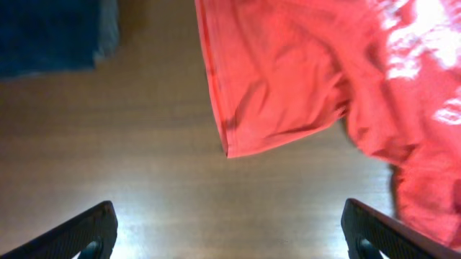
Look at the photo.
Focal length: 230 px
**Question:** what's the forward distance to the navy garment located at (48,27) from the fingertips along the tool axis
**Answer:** Roughly 27.3cm ahead of the tips.

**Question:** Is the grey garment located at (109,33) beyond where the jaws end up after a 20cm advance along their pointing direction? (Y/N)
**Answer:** Y

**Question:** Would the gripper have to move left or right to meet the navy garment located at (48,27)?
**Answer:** It's left for the navy garment located at (48,27).

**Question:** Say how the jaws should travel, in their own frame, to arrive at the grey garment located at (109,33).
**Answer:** Move the gripper 18.6cm to the left, 4.9cm up and 31.3cm forward.

